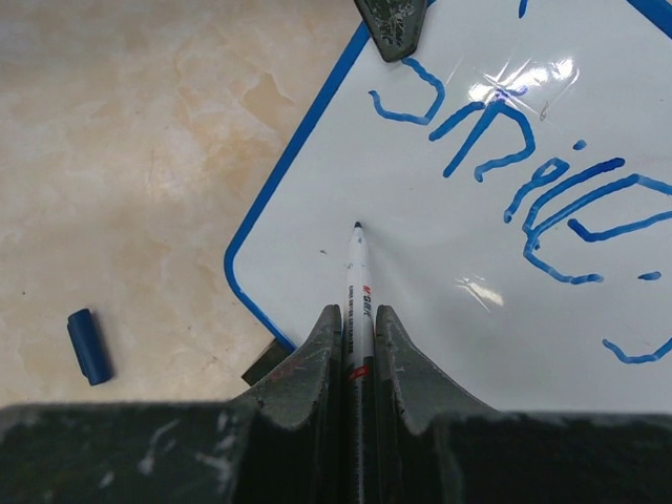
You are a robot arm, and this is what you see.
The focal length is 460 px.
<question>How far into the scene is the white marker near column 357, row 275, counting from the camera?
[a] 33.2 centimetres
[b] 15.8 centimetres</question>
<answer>b</answer>
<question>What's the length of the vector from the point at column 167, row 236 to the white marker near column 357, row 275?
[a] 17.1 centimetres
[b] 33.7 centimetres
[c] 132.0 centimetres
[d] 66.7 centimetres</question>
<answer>a</answer>
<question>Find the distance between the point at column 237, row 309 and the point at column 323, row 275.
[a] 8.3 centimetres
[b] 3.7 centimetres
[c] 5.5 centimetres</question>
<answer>a</answer>
